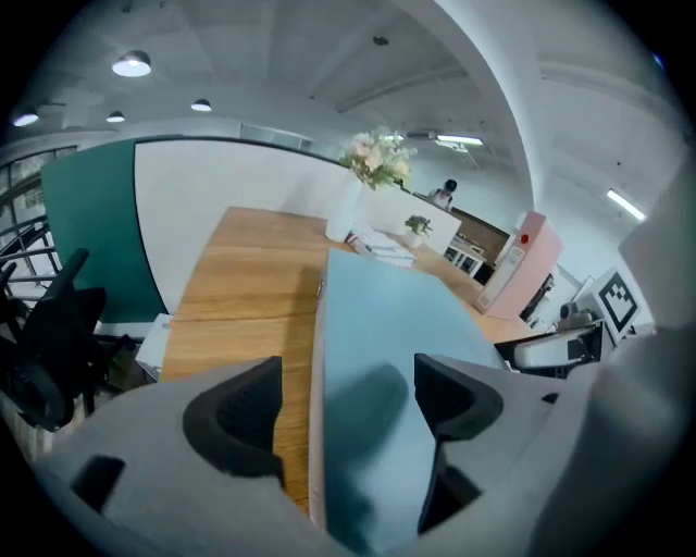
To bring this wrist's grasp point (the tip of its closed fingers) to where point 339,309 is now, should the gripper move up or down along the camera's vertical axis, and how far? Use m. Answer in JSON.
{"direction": "up", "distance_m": 0.027}

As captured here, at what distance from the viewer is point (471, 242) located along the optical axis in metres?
3.795

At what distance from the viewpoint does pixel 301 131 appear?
13.035 ft

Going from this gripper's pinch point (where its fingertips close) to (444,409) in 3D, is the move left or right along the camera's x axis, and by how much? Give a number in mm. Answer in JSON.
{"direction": "right", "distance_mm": 35}

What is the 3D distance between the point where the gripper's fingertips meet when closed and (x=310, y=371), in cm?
7.4

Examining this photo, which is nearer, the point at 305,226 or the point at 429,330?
the point at 429,330

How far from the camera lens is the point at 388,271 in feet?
0.656

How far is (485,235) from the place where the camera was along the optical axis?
3508mm

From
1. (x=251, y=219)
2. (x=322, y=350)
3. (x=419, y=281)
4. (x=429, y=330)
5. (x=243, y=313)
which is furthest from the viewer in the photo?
(x=251, y=219)

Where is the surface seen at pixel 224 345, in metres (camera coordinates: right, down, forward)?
(-0.124, 0.070, 0.136)

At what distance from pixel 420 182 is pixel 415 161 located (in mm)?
842

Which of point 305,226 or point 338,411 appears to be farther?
point 305,226

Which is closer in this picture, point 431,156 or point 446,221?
point 446,221

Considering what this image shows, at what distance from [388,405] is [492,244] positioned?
5.065 meters

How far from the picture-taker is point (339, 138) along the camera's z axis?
178.02 inches

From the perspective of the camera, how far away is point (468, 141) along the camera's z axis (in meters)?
2.487

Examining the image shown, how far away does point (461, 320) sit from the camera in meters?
0.158

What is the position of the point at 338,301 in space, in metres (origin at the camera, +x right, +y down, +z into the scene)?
(-0.007, 0.021, 0.133)

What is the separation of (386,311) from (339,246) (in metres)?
0.324

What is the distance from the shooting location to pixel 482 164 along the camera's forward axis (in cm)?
318.4

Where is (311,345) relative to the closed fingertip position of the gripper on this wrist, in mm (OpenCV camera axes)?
(-48, 25, 66)

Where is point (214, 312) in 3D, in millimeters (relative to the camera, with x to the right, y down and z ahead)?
(-155, 43, 160)

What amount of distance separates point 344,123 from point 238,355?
256.74 inches

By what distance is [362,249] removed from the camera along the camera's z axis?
42.6 centimetres

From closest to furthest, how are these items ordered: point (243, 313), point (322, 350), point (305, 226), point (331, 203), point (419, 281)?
point (322, 350) < point (243, 313) < point (419, 281) < point (305, 226) < point (331, 203)

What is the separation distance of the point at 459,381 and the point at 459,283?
24.35 inches

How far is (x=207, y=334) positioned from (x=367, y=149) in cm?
43.2
